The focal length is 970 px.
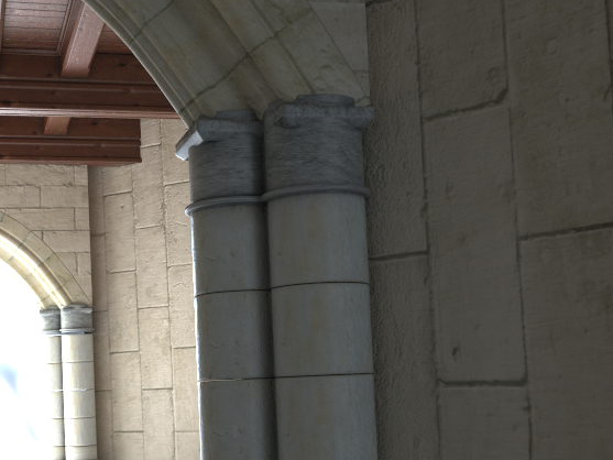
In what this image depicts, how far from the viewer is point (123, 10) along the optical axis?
8.59 feet

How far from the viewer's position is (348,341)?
2.45 meters

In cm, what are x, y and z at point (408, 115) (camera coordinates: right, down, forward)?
(26, -29, 261)

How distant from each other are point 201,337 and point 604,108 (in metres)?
1.13

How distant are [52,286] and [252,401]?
5.75 m

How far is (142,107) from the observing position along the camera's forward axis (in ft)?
22.1

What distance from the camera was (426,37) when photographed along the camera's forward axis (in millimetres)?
2591

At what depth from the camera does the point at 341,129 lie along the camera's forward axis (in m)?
2.54

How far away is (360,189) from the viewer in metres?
2.53

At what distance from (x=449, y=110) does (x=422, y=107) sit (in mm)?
84

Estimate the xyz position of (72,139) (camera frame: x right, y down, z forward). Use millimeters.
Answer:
(-1934, -751, 8042)

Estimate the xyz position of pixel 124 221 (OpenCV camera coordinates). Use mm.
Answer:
(-1534, -74, 8210)

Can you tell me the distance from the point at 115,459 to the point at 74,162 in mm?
2513

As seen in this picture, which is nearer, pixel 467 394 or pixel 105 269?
pixel 467 394

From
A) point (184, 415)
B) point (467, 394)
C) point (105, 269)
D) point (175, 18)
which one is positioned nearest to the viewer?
point (467, 394)

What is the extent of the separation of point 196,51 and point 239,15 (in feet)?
0.59

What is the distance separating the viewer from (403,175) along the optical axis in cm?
260

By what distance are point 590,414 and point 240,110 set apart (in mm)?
1161

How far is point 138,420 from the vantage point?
793 centimetres

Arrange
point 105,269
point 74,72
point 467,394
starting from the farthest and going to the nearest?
point 105,269, point 74,72, point 467,394

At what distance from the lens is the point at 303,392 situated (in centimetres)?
243

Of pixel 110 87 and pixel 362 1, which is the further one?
pixel 110 87

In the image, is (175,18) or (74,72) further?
(74,72)
